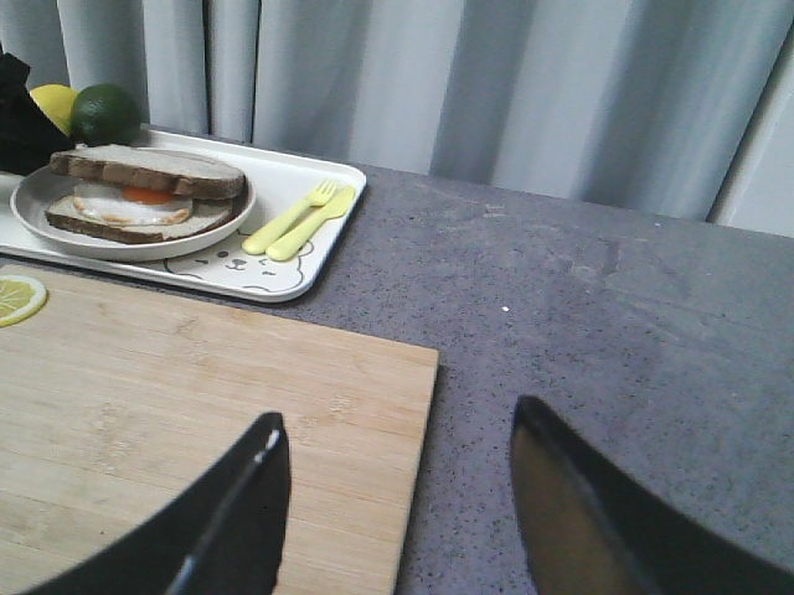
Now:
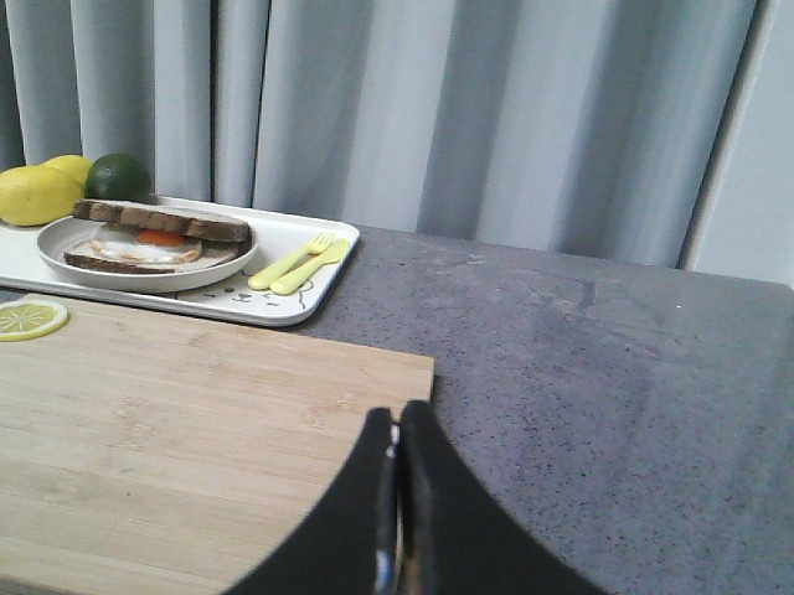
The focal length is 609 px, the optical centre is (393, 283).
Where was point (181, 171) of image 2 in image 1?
[175, 100]
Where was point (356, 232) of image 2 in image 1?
[363, 177]
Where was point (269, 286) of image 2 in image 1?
[266, 251]
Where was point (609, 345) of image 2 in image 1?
[629, 325]
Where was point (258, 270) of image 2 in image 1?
[255, 229]
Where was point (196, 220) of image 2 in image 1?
[185, 177]
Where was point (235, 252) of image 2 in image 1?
[229, 209]
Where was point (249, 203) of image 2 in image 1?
[249, 138]
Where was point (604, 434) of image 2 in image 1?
[616, 444]
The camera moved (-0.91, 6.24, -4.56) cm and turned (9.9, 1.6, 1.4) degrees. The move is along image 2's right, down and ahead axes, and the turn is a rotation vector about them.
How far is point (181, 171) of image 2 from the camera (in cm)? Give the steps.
Match in image 1: (175, 100)
Lens distortion: small
With the camera's turn undone = (175, 100) rotated by (-9.9, -1.6, -1.4) degrees = (161, 214)
Disparity in y = 214 − 171 = 43 px
Pixels from centre = 214 − 283 = -69 px
Depth = (focal length × move down − pixels from centre × move ahead) ÷ disparity = (609 × 6.24 − (-69) × (-4.56)) ÷ 43 = (3800.16 − 314.64) ÷ 43 = 3485.52 ÷ 43 = 81.1 cm
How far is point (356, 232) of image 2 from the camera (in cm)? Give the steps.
Match in image 1: (363, 177)
Lens distortion: small
With the camera's turn undone = (363, 177) rotated by (-9.9, -1.6, -1.4) degrees = (345, 284)
Disparity in y = 284 − 232 = 52 px
Pixels from centre = 284 − 283 = 1 px
Depth = (focal length × move down − pixels from centre × move ahead) ÷ disparity = (609 × 6.24 − 1 × (-4.56)) ÷ 52 = (3800.16 − (-4.56)) ÷ 52 = 3804.72 ÷ 52 = 73.2 cm
